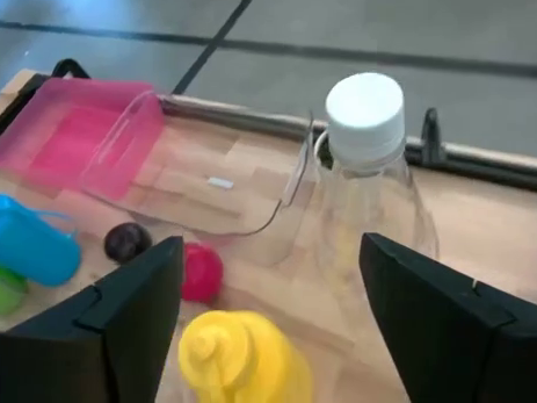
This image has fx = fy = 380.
Input: When handing tools across in bottom-to-top image order, which of the white cap near [363, 113] or the yellow bottle near [236, 351] passes over last?
Output: the white cap
Input: To spot the white cap near [363, 113] near the end of an edge-to-edge sweep of the photo, should the sweep begin at the right or left edge?
Output: left
Input: Suppose the yellow bottle near [236, 351] and the white cap near [363, 113] were aligned directly in front of the lens, one behind the other. Which would be hidden, the yellow bottle near [236, 351] or the white cap near [363, 113]?
Output: the yellow bottle
Input: Which would be the incorrect pick if the instruction was 'take the one on the right in this view', the white cap near [363, 113] or the yellow bottle near [236, 351]?
Output: the yellow bottle
Input: If a grayscale depth render shows close things white and distant things black, which would be blacker, the yellow bottle near [236, 351] or the white cap near [363, 113]?
Output: the yellow bottle
